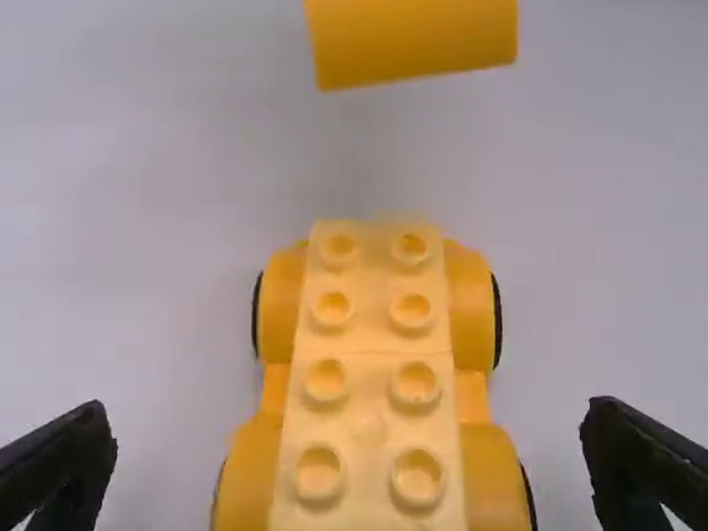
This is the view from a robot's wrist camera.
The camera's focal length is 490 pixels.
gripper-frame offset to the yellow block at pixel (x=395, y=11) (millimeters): right by 7, up by 73, forward by 17
